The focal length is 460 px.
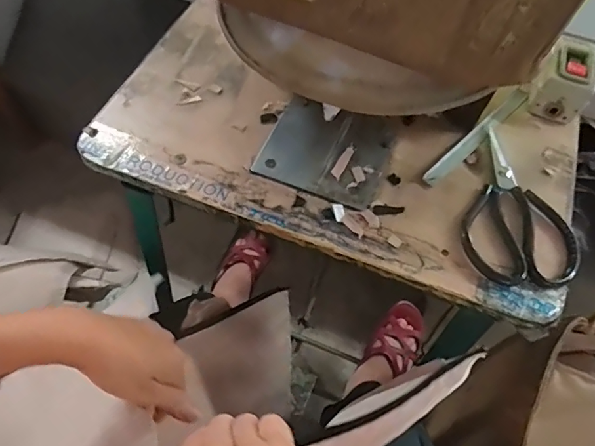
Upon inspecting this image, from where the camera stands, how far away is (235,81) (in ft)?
1.676

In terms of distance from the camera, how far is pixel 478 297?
0.400m

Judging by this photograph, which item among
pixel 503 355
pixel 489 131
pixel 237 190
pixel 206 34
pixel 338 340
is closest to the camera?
pixel 237 190

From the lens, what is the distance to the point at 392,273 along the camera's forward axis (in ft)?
1.356

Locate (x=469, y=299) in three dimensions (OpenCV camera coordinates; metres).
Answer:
(0.150, 0.067, 0.401)

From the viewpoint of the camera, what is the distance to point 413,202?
1.465 feet

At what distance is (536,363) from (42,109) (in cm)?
124.5

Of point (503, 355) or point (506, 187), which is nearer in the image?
point (506, 187)

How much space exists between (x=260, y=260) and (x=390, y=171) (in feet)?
1.845

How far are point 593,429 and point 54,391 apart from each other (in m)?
0.616

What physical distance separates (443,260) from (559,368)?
362 millimetres

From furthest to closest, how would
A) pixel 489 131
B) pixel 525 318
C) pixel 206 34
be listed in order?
pixel 206 34 > pixel 489 131 > pixel 525 318

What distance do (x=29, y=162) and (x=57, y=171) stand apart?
0.230 ft

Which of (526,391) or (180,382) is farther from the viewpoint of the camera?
(526,391)

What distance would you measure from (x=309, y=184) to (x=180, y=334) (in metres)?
0.227

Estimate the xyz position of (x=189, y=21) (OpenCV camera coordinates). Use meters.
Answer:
(-0.130, -0.244, 0.554)

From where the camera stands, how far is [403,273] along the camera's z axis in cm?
41.1

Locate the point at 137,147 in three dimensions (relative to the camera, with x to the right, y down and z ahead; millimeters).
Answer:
(-158, -75, 451)

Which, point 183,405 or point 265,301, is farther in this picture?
point 265,301

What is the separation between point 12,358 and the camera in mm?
330

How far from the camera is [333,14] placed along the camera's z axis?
10.04 inches

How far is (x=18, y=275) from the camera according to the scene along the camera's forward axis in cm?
62.9

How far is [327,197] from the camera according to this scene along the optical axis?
0.444 m
